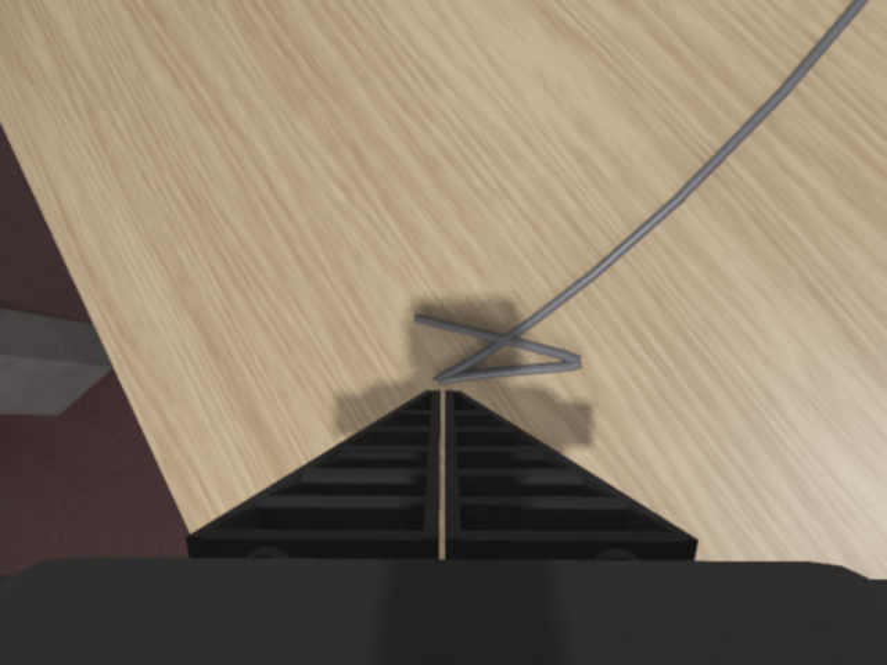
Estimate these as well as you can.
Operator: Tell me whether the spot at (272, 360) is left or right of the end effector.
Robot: The answer is left.
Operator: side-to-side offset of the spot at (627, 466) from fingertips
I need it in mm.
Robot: 84 mm to the right, roughly.
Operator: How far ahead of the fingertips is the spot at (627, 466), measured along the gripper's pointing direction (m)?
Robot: Around 0.142 m to go.
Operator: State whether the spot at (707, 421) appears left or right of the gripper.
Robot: Hmm, right.
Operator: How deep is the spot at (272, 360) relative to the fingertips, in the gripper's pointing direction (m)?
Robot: 0.228 m or so.
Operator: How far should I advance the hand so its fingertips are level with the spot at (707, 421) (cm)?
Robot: 14.2 cm from the fingertips.
